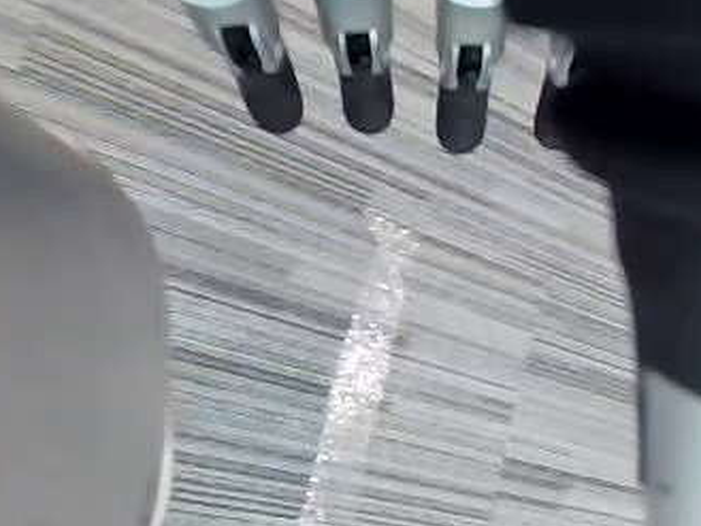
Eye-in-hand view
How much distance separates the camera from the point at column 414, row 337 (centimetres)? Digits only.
66.1

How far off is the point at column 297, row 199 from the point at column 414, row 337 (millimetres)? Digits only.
183

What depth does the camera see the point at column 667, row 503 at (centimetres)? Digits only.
6.7

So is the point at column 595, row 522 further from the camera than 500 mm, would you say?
yes

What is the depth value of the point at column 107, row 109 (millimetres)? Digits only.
588

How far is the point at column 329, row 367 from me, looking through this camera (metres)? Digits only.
0.629

